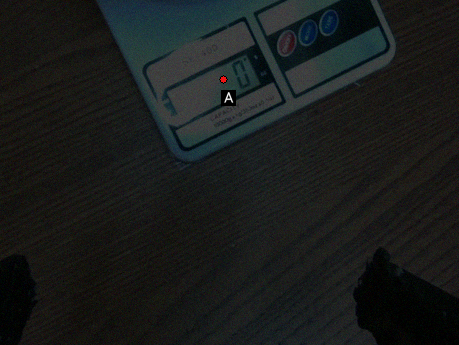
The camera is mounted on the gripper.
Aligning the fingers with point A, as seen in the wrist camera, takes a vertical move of 2.1 centimeters up.
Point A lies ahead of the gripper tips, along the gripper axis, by 13.0 centimeters.
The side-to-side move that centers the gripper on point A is 1.2 centimeters right.
